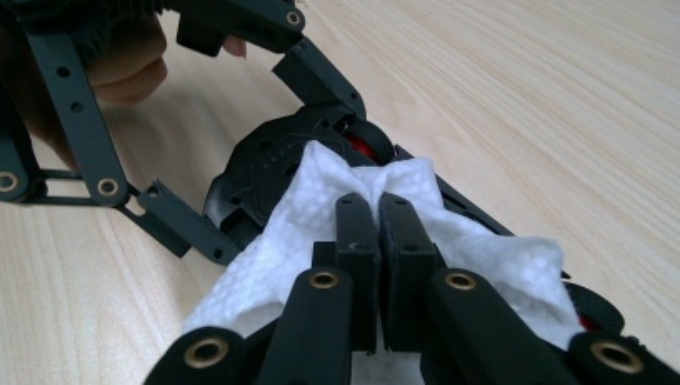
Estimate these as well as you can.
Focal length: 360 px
<question>At what distance from the camera does pixel (x=105, y=299) appear? Answer in centimeters. A rough figure will do.</question>
<answer>About 15 cm</answer>
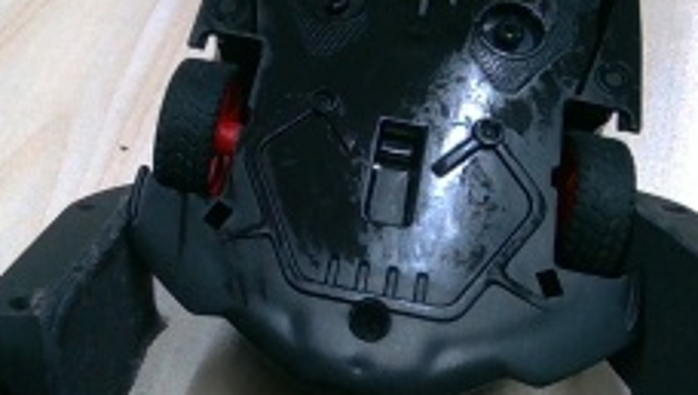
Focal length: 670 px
<question>At what distance from the camera does pixel (x=319, y=81) appear? Answer in centimeters. A rough figure will do.</question>
<answer>About 8 cm</answer>
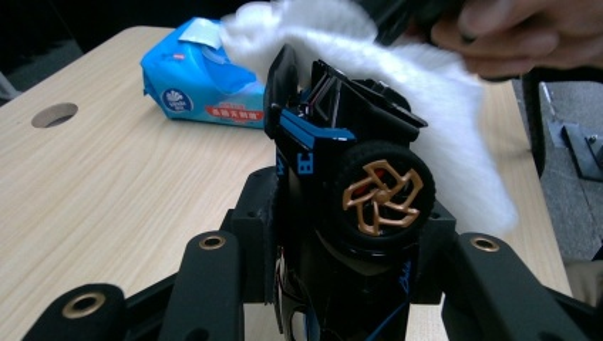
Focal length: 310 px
<question>At what distance from the camera does pixel (x=598, y=166) appear? Answer in centimeters. A rough figure will do.</question>
<answer>About 119 cm</answer>
